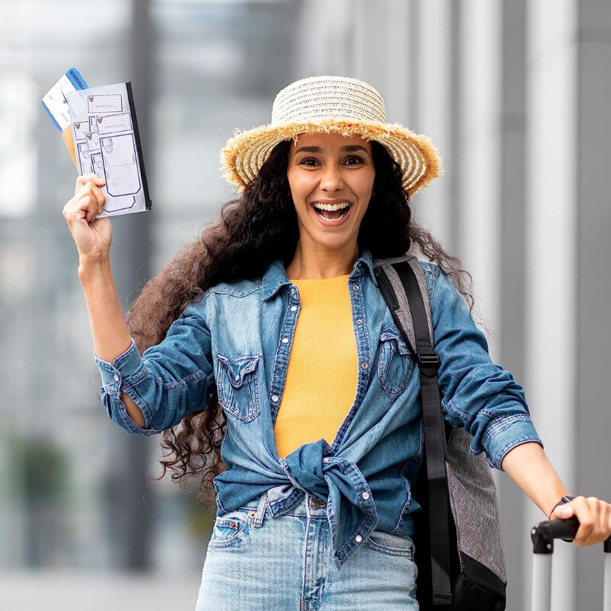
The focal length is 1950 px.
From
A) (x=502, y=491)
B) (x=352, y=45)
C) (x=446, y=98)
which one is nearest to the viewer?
(x=502, y=491)

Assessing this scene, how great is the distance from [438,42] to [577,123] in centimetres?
554

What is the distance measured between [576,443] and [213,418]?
4.95 ft

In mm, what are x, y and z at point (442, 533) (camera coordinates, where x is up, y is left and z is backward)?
(-531, -319, -4535)

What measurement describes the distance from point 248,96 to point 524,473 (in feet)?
40.9

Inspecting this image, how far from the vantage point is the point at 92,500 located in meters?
16.0

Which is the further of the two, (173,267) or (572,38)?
(572,38)

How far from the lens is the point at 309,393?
4613mm

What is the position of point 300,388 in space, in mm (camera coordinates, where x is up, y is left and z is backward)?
(-197, 13, -4637)

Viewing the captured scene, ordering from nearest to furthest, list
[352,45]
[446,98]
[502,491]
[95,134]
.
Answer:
[95,134] → [502,491] → [446,98] → [352,45]

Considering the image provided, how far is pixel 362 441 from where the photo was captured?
4.41 m

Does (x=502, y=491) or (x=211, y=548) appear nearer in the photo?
(x=211, y=548)

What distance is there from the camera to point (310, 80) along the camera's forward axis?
497 centimetres

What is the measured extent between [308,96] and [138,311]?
949mm

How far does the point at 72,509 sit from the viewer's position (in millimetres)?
16079

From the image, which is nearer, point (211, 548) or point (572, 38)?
point (211, 548)

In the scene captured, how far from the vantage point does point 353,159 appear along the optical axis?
4969 mm

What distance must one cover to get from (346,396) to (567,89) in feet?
8.05

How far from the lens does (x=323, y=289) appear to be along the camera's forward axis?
4.96m

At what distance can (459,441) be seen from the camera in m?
4.80

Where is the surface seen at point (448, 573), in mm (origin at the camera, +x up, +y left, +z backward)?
(-621, -330, -4512)

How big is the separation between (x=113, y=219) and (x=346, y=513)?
1232cm

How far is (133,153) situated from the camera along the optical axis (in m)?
4.61
